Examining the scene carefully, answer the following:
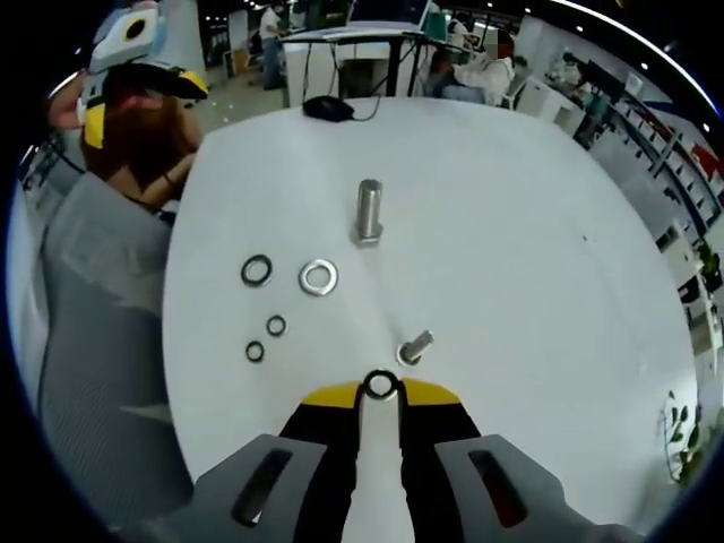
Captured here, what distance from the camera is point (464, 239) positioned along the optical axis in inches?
9.80

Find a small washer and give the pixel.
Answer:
[381, 386]

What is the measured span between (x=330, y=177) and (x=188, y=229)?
20.0cm

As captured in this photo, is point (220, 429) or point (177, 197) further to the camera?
point (177, 197)

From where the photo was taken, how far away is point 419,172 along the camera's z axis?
30.2 centimetres

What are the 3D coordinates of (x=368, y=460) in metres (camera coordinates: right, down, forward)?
(-0.002, 0.141, 0.143)

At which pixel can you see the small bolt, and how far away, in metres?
[415, 347], 0.153 metres

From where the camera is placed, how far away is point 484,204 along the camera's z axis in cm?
28.2

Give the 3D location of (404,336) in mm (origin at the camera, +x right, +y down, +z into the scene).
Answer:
(28, 51, 194)

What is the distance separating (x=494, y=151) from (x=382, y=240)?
1.056ft

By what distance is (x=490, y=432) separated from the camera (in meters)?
0.154

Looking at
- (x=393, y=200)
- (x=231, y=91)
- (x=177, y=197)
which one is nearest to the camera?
(x=393, y=200)

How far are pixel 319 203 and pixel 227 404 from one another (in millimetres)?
228

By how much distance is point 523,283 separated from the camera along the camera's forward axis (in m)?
0.226

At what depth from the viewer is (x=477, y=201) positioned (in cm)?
28.3

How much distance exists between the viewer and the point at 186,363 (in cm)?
16.5

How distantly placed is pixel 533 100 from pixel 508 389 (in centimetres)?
300.3

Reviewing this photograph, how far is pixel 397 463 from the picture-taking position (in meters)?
0.143
